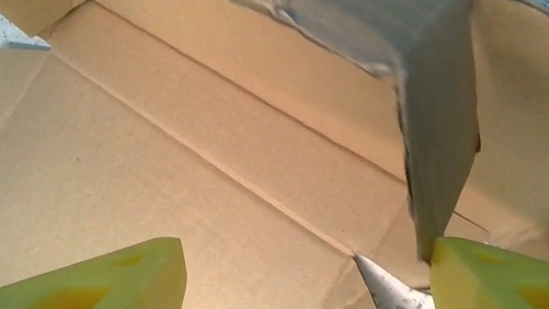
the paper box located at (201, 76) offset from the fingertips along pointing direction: 0.195m
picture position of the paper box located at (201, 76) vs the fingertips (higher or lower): higher
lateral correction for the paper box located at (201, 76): left
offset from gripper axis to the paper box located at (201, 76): 0.069m to the left and 0.040m down
